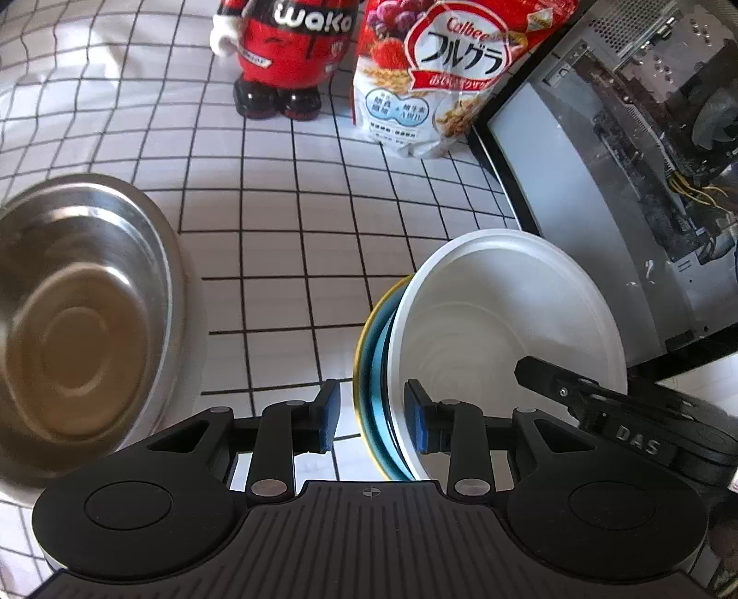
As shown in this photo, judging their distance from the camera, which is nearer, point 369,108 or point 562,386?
point 562,386

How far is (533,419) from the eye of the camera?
0.084m

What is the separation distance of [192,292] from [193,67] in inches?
10.42

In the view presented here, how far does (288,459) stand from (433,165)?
0.365 m

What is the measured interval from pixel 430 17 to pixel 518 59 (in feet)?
0.510

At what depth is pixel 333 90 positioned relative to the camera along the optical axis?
35.3 centimetres

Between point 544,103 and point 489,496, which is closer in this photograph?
point 489,496

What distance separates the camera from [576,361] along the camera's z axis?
16.9 centimetres

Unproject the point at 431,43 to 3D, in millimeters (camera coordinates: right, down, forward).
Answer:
(52, -221, 227)

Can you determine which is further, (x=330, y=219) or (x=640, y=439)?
(x=330, y=219)

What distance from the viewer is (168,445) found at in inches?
2.77

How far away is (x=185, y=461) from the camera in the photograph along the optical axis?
6.2cm

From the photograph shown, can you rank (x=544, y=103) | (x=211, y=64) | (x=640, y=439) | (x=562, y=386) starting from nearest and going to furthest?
(x=640, y=439), (x=562, y=386), (x=211, y=64), (x=544, y=103)

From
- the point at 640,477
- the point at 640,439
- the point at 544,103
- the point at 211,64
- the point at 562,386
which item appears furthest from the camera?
the point at 544,103

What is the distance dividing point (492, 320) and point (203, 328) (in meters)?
0.162

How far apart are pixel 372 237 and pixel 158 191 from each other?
0.186m

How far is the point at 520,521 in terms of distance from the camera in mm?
48

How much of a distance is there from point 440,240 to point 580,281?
0.181 m

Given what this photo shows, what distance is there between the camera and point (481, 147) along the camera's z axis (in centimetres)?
39.5

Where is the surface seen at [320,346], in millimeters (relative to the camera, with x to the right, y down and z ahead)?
(-35, 30, 238)

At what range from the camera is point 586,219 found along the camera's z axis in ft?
0.913

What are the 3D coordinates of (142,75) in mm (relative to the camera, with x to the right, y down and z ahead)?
(-226, -226, 227)

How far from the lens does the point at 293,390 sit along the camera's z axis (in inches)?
8.62
